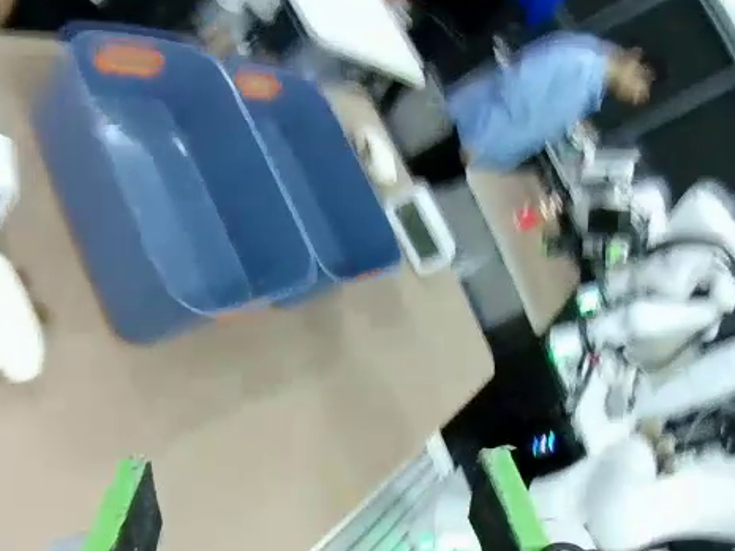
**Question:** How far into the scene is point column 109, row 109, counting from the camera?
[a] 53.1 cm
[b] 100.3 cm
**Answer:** [a]

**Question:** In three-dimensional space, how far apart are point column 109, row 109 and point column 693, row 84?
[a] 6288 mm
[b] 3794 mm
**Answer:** [b]

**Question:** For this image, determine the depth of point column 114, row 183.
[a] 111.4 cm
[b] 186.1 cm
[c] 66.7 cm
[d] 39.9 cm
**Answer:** [d]

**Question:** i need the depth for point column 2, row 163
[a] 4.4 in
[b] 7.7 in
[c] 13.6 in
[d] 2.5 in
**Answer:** [c]

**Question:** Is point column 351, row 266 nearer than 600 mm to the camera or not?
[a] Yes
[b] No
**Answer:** [b]

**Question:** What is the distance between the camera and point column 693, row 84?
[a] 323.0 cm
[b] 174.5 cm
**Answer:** [a]

